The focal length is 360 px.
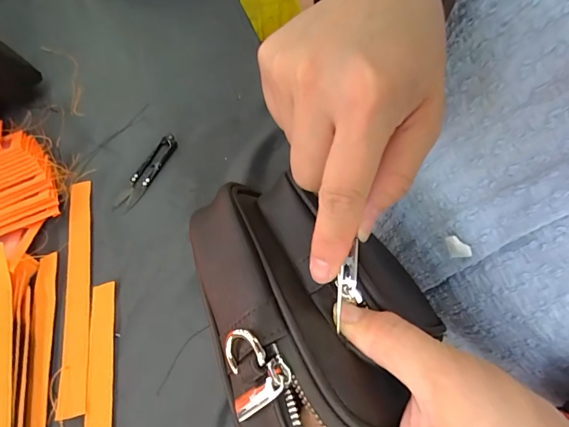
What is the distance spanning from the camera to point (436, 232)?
0.24m

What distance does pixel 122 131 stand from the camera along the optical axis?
0.42 meters

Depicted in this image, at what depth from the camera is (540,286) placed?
190 millimetres

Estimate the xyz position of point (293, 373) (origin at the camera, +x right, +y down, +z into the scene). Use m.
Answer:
(0.004, 0.069, 0.157)

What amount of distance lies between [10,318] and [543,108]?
40.8 cm

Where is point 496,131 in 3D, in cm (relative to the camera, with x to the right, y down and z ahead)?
(12.5, -4.8, 21.3)

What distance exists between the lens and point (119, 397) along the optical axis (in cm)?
28.8

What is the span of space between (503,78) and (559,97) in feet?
0.10

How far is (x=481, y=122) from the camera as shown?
21.6 centimetres

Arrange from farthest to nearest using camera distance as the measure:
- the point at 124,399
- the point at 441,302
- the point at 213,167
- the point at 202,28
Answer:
the point at 202,28 > the point at 213,167 > the point at 124,399 > the point at 441,302

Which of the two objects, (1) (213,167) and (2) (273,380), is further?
(1) (213,167)

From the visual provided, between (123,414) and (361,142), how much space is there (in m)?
0.28

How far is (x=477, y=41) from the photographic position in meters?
0.22

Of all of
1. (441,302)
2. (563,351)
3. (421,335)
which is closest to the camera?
(421,335)

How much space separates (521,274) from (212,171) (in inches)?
11.76

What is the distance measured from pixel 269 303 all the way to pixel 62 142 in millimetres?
370

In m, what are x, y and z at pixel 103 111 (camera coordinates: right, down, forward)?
(-0.219, -0.123, 0.435)

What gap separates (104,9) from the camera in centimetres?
52.4

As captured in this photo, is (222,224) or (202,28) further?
(202,28)

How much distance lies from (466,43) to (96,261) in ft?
1.14

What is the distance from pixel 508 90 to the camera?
20.5 centimetres

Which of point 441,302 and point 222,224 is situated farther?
point 441,302

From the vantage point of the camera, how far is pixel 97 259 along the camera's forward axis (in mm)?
343
